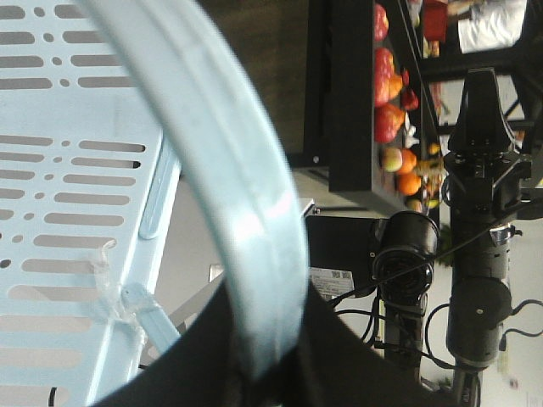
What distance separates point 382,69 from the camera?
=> 117.8 centimetres
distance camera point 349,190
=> 103.0 centimetres
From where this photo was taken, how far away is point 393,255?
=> 40.4 centimetres
